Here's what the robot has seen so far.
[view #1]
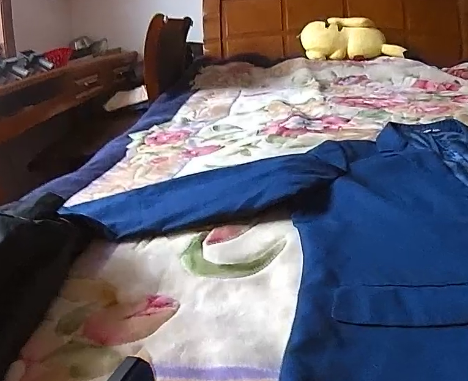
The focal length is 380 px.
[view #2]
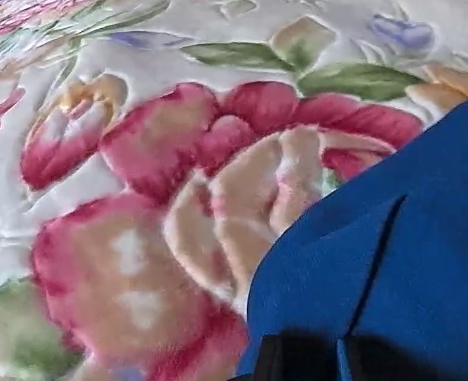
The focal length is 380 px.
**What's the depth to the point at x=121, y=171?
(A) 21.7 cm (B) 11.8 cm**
A

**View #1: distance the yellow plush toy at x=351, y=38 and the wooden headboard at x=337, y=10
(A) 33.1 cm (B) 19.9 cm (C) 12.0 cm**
A

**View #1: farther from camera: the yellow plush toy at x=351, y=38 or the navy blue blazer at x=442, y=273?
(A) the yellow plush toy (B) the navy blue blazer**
A

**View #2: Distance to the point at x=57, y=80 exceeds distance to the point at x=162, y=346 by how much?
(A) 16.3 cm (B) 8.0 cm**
A

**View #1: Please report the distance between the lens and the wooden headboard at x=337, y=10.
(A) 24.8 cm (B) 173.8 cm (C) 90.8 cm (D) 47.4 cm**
B

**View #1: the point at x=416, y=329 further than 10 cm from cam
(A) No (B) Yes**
B

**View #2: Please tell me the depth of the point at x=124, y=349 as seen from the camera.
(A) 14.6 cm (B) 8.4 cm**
A

